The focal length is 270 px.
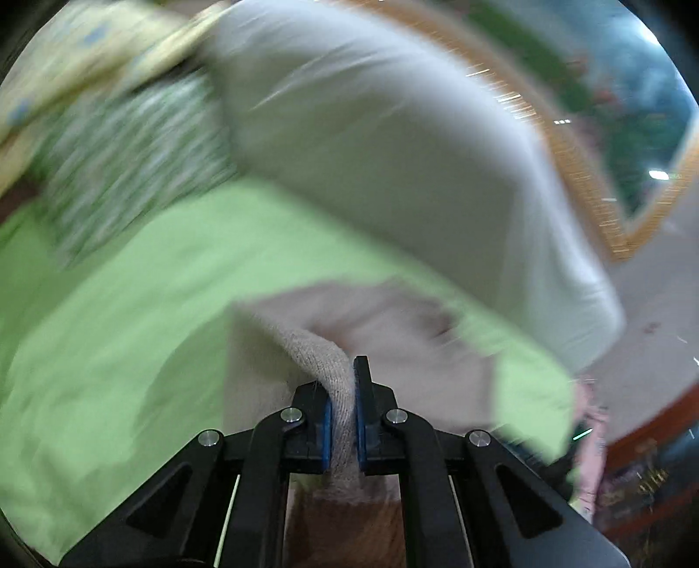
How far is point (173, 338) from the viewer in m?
0.29

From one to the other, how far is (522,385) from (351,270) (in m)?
0.53

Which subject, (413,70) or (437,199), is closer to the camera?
(413,70)

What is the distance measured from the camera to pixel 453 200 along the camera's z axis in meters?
0.47

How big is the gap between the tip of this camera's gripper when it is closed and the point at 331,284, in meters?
0.31

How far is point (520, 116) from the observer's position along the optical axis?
0.34m

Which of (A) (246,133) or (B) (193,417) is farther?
(A) (246,133)

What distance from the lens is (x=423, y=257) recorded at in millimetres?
564

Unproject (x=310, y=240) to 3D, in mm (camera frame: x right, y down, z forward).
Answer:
(-58, -89, 449)

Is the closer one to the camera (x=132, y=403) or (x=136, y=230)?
(x=132, y=403)

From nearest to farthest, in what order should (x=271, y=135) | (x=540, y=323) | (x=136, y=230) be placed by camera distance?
(x=136, y=230), (x=271, y=135), (x=540, y=323)

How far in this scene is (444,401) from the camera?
42.5cm

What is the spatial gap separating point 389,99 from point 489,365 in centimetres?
57.6

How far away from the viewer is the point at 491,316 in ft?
1.88

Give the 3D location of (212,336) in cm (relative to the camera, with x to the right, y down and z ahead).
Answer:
(-16.9, 5.6, 31.4)

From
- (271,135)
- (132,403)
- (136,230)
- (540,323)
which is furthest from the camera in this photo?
(540,323)

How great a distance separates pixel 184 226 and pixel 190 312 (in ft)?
0.47

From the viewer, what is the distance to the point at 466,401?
1.469 feet

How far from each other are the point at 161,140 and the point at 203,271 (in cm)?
23.4

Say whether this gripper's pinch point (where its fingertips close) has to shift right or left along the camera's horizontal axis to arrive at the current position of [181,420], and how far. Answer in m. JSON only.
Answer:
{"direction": "left", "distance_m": 0.185}

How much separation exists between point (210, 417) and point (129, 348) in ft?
0.43

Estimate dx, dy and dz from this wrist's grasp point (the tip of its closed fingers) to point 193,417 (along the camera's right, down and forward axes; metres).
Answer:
(-0.173, 0.108, 0.119)

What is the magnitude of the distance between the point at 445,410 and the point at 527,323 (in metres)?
0.35

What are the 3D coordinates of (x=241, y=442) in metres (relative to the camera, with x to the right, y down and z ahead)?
(-0.031, 0.045, 0.069)

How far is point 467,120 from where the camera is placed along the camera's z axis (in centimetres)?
36.6

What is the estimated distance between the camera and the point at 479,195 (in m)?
0.44

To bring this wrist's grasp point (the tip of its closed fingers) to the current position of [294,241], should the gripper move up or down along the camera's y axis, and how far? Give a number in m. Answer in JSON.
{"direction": "up", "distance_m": 0.119}
